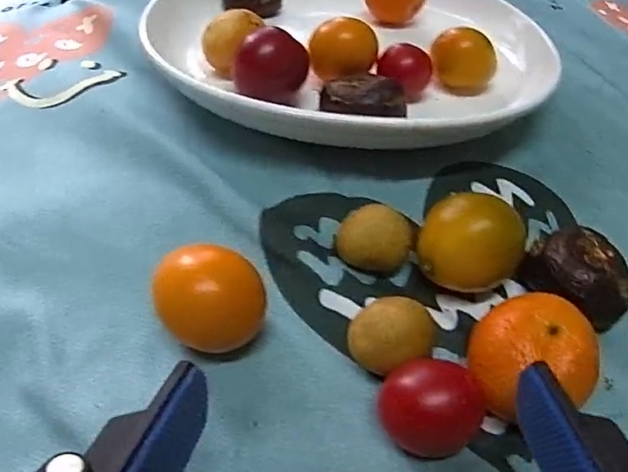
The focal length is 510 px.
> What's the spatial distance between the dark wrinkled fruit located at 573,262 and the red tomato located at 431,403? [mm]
about 85 mm
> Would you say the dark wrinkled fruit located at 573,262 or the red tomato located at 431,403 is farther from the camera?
the dark wrinkled fruit
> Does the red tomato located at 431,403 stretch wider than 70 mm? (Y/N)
N
